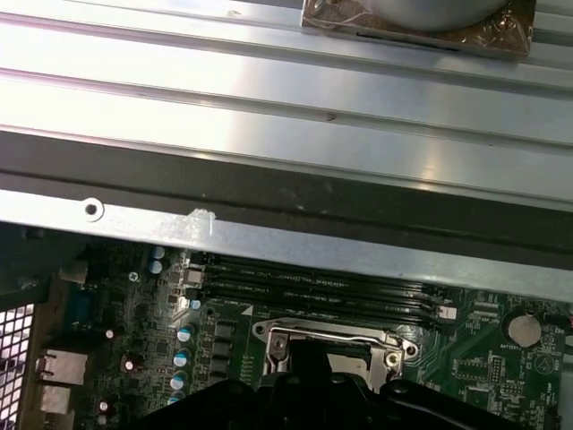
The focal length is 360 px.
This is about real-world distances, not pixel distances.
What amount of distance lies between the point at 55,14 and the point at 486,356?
0.37 m

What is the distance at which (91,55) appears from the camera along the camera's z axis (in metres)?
0.25

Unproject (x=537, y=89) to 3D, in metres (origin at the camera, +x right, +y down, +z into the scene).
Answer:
(0.181, -0.093, 0.251)

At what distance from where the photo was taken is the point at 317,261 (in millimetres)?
72

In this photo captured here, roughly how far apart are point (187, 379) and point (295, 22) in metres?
0.25

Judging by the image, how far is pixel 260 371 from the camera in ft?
0.71

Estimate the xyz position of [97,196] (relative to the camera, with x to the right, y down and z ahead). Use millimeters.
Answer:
(-38, -5, 73)

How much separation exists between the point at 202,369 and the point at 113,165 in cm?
17.9

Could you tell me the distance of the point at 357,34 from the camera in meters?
0.25

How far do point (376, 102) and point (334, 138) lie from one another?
39 mm

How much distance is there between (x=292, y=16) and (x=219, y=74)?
6.6cm

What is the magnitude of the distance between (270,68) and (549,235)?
219 millimetres

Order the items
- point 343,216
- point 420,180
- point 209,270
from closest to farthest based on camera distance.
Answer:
point 343,216 → point 209,270 → point 420,180

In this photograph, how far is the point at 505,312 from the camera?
22.0 cm

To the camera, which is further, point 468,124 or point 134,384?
point 468,124

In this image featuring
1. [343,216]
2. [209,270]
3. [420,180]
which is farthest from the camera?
[420,180]

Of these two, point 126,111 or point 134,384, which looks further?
point 126,111

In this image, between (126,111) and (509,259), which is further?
(126,111)

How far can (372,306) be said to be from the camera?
21.8 cm

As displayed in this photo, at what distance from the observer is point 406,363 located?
8.60 inches

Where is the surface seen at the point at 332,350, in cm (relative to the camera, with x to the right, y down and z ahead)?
(2.9, 7.9, 21.3)

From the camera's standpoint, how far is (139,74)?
0.815ft

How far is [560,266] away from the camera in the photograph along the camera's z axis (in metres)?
0.07
